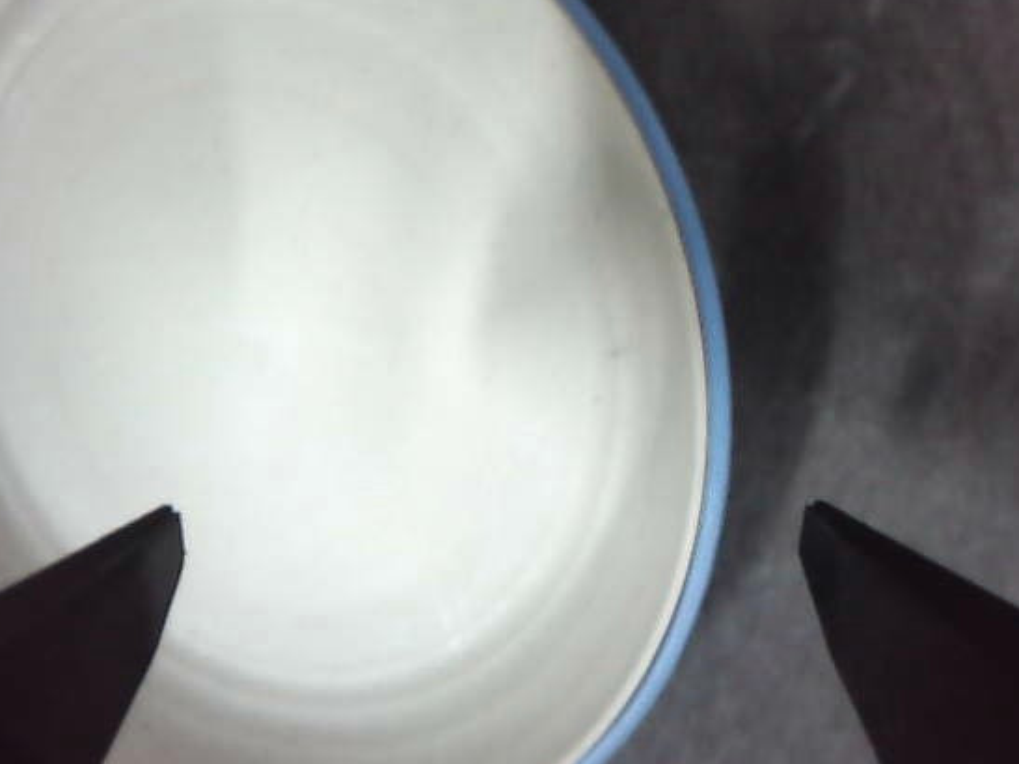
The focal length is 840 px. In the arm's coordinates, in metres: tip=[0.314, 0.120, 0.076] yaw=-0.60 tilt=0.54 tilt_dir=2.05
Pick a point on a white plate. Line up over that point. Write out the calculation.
White plate: pixel (284, 233)
Going straight down, the gripper lands at: (593, 464)
Gap right in the image ~ -0.074 m
Gap up in the image ~ 0.041 m
Image right, in the arm's axes = (cos(yaw), sin(yaw)) = (cos(-0.60), sin(-0.60)) = (0.825, -0.565)
Image up, in the arm's axes = (-sin(yaw), cos(yaw)) = (0.565, 0.825)
Move = gap right * image right + gap up * image up = -0.074 * (0.825, -0.565) + 0.041 * (0.565, 0.825) = (-0.038, 0.076) m
New position = tip + move = (0.314, 0.120) + (-0.038, 0.076) = (0.276, 0.196) m
Length of the move = sqrt((-0.038)**2 + 0.076**2) = 0.085 m
Lined up to begin with (within 0.02 m)? 0.085 >= 0.02, so no
